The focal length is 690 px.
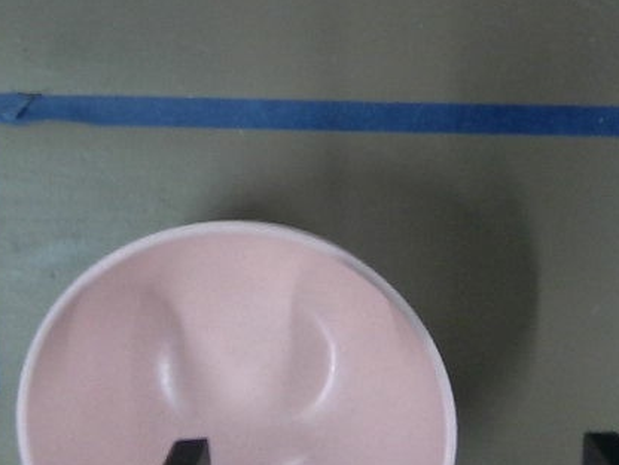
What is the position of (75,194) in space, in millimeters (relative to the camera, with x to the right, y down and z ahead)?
(-79, -13, 238)

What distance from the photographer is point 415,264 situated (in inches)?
9.27

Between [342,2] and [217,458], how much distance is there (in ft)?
0.526

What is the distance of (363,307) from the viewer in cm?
22.3

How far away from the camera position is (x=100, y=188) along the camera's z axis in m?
0.237

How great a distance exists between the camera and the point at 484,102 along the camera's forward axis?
0.728 feet

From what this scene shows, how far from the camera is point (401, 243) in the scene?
0.234m

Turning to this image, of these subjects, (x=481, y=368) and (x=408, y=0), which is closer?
(x=408, y=0)

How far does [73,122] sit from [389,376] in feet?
0.437

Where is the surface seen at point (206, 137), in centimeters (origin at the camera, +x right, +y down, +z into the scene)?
(-3.4, -3.1, 23.1)

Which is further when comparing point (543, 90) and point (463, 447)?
point (463, 447)

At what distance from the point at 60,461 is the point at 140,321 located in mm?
48

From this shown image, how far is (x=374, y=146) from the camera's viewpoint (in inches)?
8.96

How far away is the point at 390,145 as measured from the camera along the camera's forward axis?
0.227 m

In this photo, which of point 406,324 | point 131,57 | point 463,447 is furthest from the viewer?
point 463,447

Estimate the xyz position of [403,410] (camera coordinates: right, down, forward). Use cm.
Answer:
(3.0, 5.6, 21.8)

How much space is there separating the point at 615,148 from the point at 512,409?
97 mm

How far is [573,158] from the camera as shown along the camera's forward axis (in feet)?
0.734

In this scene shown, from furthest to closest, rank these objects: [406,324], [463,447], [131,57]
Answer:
[463,447] > [131,57] > [406,324]

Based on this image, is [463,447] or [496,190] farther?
[463,447]

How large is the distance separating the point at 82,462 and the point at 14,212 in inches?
3.42

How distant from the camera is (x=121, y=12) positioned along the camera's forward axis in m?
0.224

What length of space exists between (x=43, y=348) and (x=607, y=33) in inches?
7.70
